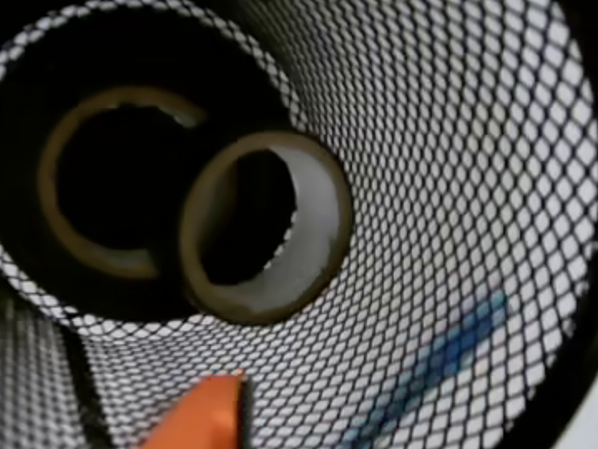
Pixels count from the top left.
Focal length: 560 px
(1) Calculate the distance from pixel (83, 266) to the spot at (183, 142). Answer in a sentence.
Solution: I'd say 1.5 in.
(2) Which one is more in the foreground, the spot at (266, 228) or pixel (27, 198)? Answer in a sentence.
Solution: Pixel (27, 198) is closer.
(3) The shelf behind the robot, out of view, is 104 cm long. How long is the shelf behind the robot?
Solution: 104 cm
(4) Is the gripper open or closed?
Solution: Can't tell from this view
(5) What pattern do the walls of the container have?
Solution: A diamond-shaped mesh
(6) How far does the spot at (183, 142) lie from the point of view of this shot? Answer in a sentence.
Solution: Its depth is about 5.6 in.
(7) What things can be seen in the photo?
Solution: A black mesh container, two brownish rings like tape rolls, a blurry blue strip and an orange tip at the bottom edge.
